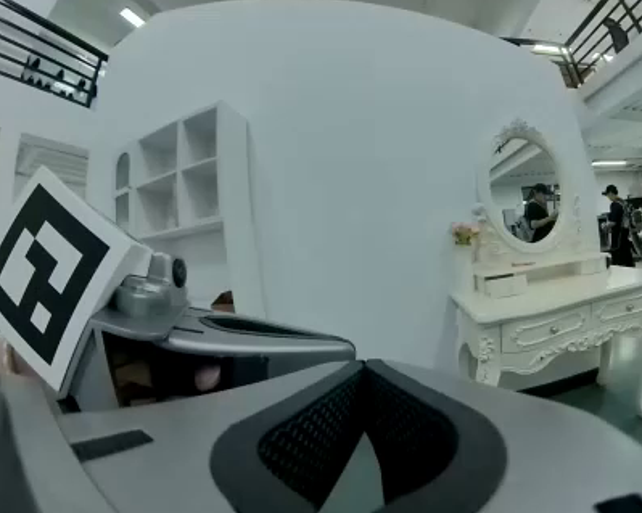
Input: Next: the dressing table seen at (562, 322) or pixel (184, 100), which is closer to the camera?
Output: The dressing table seen at (562, 322) is nearer the lens.
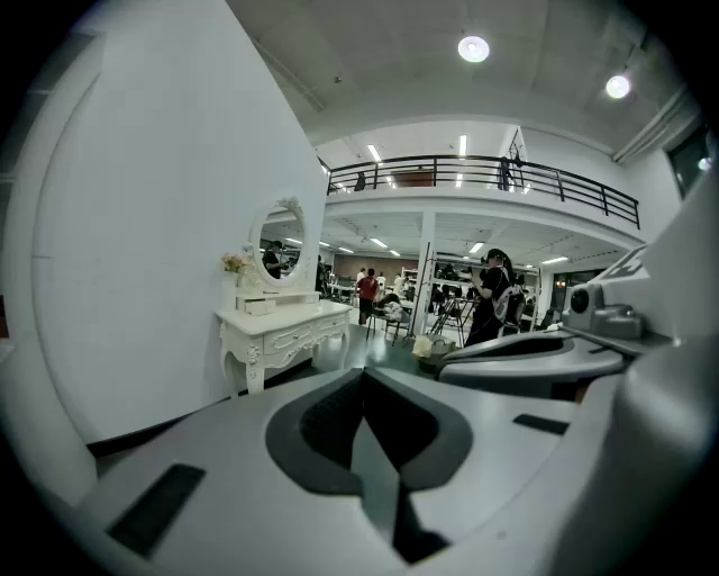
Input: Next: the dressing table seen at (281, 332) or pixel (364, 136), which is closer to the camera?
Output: The dressing table seen at (281, 332) is nearer the lens.
